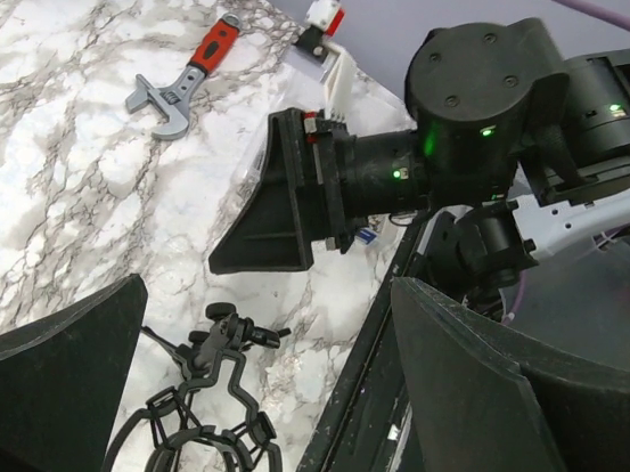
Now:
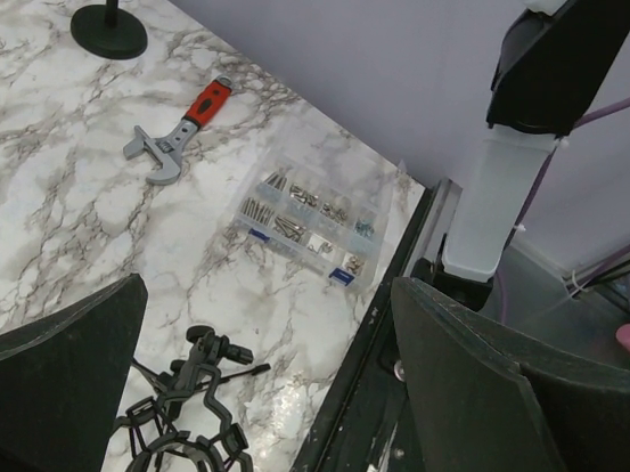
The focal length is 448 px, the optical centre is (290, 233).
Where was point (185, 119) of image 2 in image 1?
[190, 65]
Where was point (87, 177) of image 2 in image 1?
[88, 134]
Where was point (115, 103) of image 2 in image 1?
[114, 49]
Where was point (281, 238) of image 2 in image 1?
hidden
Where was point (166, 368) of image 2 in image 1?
[185, 339]
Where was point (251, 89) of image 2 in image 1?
[260, 28]
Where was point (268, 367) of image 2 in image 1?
[288, 332]
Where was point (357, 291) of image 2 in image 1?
[377, 248]
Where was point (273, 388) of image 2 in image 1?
[294, 352]
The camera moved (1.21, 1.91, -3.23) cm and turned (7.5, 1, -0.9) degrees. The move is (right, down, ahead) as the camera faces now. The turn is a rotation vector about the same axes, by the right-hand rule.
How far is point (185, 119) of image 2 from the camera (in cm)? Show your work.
In image 1: (190, 65)
Lens distortion: small
With the camera's turn undone = (190, 65) rotated by (-7.5, -1, 0.9) degrees = (188, 127)
Disparity in y = 127 − 119 = 8 px, too small to triangulate
Depth by eye ≈ 63.8 cm
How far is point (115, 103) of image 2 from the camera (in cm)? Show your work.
In image 1: (114, 49)
Lens distortion: small
With the camera's turn undone = (114, 49) rotated by (-7.5, -1, 0.9) degrees = (115, 111)
Disparity in y = 111 − 103 = 8 px, too small to triangulate
Depth by eye ≈ 61.8 cm
